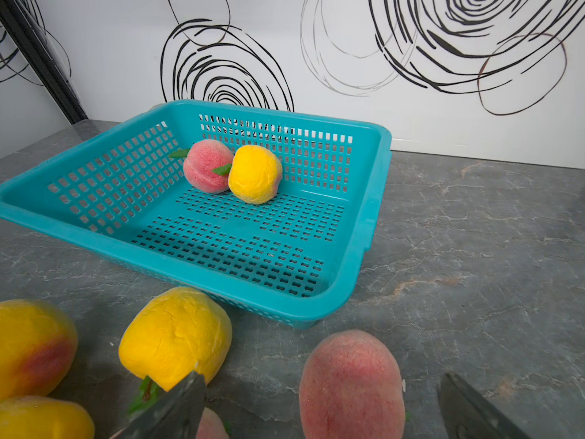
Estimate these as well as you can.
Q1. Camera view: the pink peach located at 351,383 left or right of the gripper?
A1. right

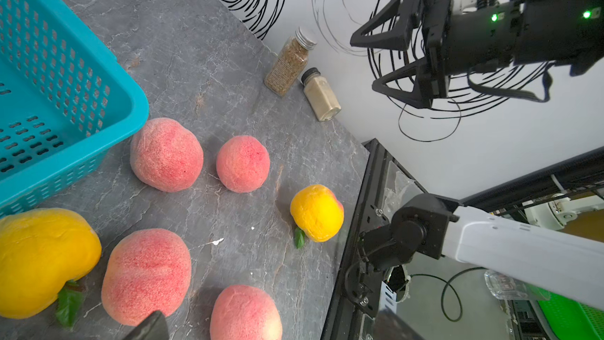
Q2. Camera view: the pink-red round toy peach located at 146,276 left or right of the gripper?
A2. left

